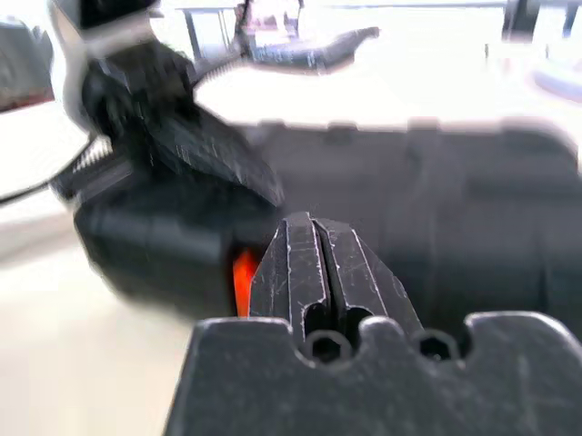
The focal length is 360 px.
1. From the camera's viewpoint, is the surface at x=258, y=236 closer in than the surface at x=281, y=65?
yes
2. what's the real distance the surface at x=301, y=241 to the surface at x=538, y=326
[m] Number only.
0.041
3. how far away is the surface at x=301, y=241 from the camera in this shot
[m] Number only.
0.071
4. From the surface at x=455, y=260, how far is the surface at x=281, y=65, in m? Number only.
0.530
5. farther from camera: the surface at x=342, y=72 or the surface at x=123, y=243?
surface at x=342, y=72
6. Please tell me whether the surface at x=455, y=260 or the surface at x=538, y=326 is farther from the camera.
surface at x=455, y=260
